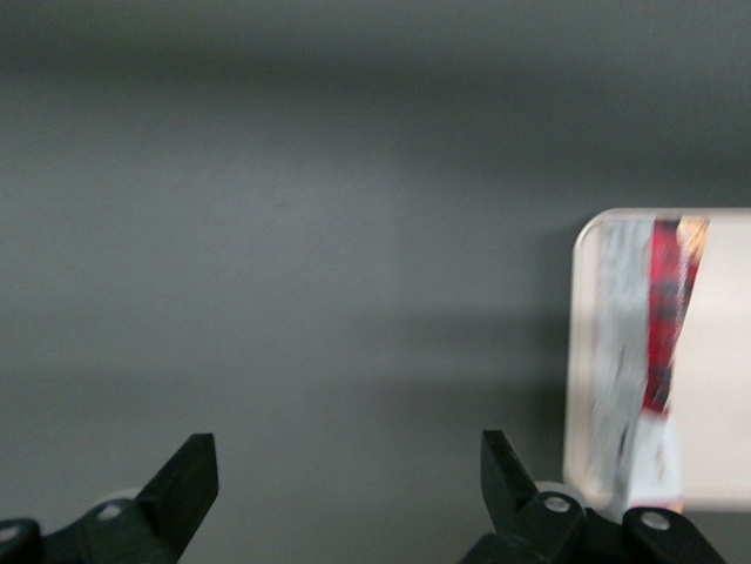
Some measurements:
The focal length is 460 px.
What 3D move, in the hand's own frame, puts the fingertips on the box located at [668, 317]? Answer in a sentence.
=> I'd say 22.3 cm to the right, 0.3 cm up and 16.6 cm forward.
Are the gripper fingertips closer than 60 cm to the tray located at [723, 351]? Answer yes or no.
=> Yes
